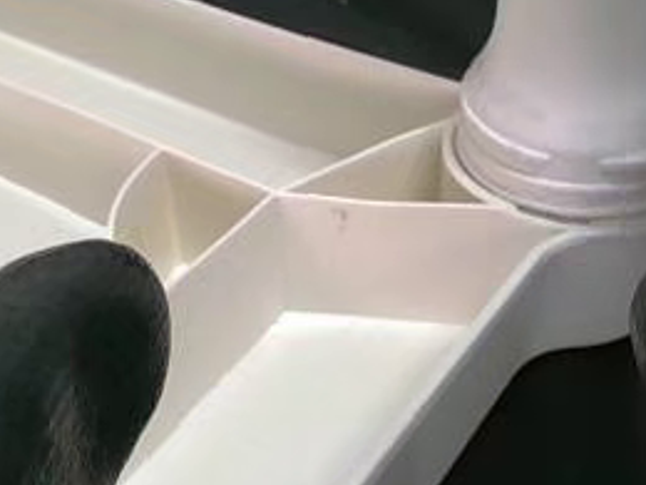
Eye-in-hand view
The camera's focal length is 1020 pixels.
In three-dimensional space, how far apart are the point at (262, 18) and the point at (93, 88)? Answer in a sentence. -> Going straight from the point at (262, 18) to the point at (93, 88) covers 5.1 cm.
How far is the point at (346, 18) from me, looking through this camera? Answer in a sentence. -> Along the camera's viewing axis, the point at (346, 18) is 27.7 cm out.
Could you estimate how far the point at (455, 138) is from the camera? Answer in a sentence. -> From where the picture was taken, the point at (455, 138) is about 20.2 cm away.
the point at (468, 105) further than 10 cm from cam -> yes
